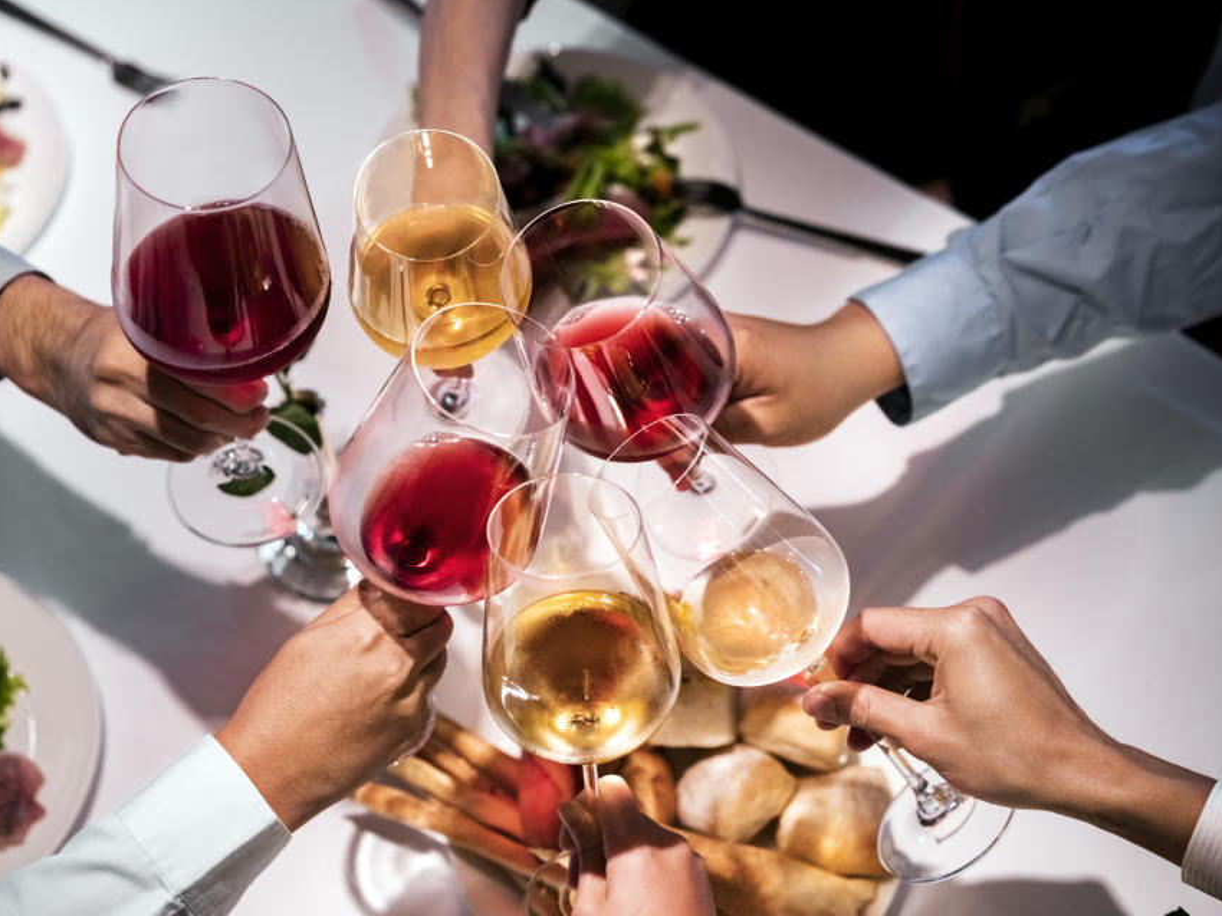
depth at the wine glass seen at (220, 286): 83.3 cm.
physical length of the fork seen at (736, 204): 16.5 cm.
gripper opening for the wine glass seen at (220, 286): 10.2 cm.
